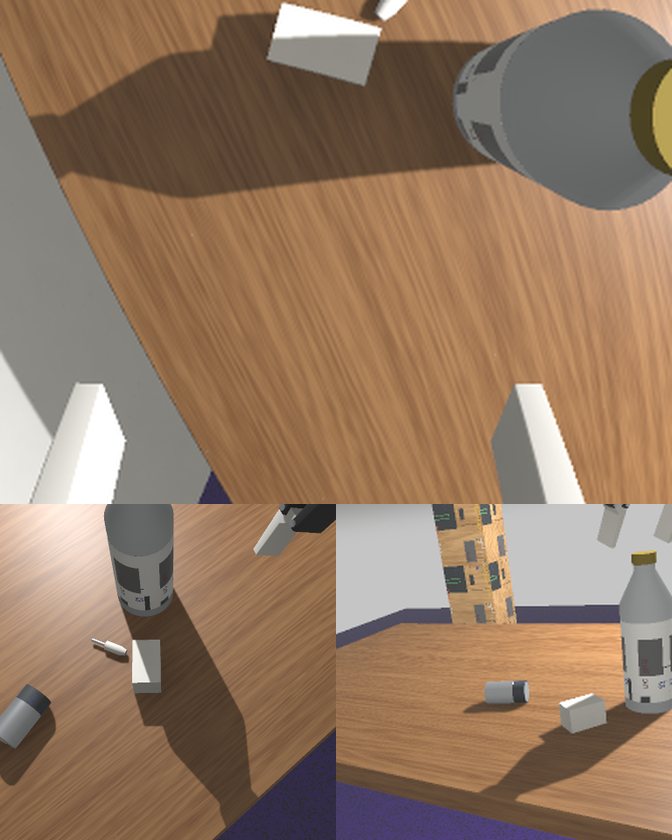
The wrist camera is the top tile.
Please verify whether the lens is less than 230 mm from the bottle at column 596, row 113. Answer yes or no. Yes
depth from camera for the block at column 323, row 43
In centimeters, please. ~28.2 cm
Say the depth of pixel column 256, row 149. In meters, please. ~0.328 m
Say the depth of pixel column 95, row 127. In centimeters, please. ~32.9 cm
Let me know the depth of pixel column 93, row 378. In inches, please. ~32.1 in
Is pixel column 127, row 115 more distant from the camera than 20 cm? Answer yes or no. Yes
